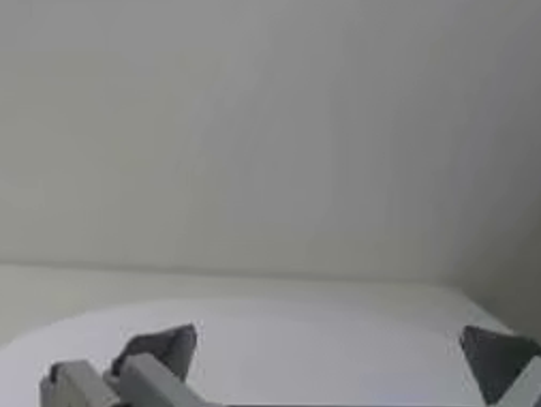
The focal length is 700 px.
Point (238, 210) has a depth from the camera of 70.5 cm.
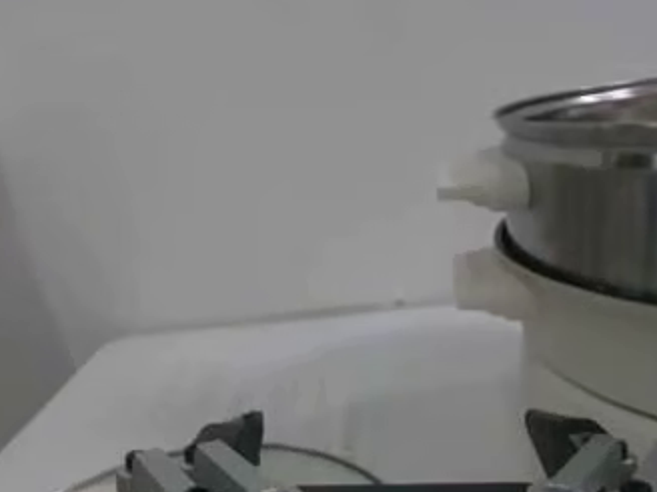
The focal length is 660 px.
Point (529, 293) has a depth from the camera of 33.0 cm.
